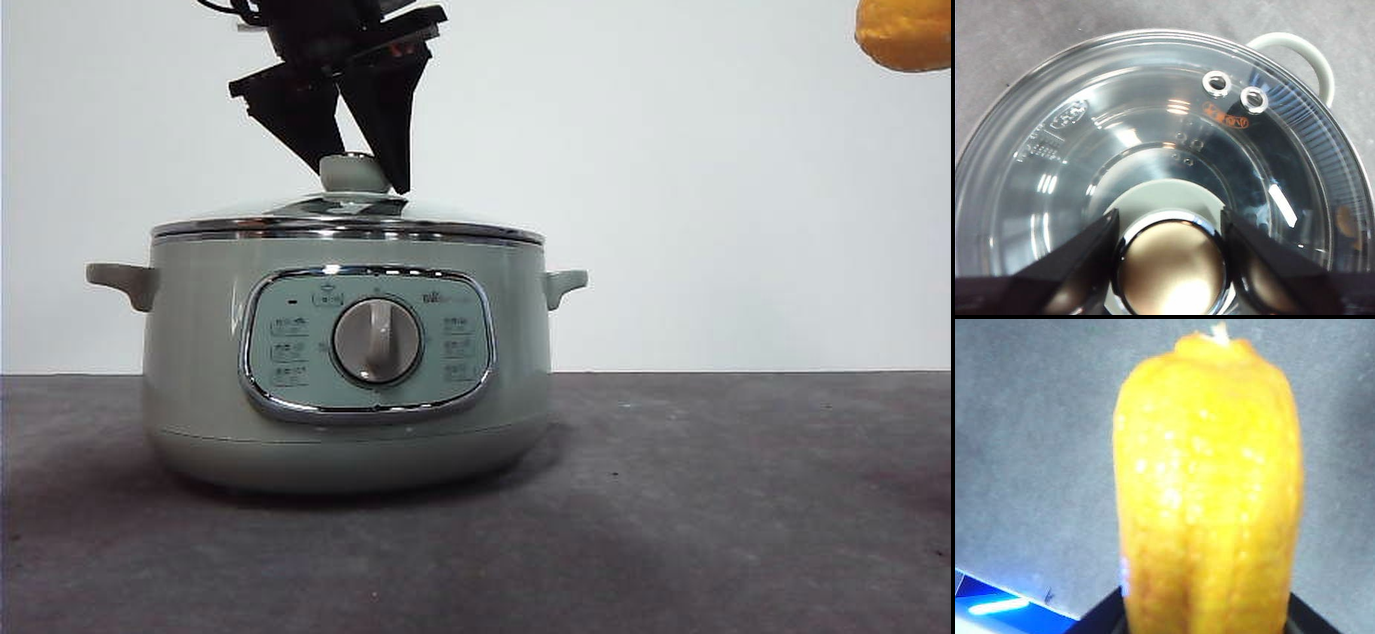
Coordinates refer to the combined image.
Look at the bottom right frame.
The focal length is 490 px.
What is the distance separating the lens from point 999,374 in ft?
1.127

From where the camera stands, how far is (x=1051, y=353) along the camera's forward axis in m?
0.340

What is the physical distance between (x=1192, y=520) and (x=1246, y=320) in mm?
266

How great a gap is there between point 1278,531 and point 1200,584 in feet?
0.060

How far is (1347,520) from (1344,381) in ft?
0.299

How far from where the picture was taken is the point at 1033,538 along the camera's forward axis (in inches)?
13.08

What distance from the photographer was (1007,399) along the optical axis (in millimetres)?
342

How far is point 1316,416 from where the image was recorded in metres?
0.313

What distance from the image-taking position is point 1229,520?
8.8 cm

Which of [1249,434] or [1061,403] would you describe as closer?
[1249,434]

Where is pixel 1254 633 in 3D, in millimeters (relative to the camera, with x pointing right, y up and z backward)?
(18, -31, -94)

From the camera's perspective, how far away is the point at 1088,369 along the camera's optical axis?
13.23 inches

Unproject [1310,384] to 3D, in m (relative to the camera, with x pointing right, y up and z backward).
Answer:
(0.095, 0.060, -0.315)

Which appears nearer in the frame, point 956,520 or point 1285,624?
point 1285,624

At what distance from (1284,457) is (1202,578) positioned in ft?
0.091

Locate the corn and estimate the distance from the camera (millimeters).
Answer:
[1206,477], 87 millimeters

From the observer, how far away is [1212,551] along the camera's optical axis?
0.089m
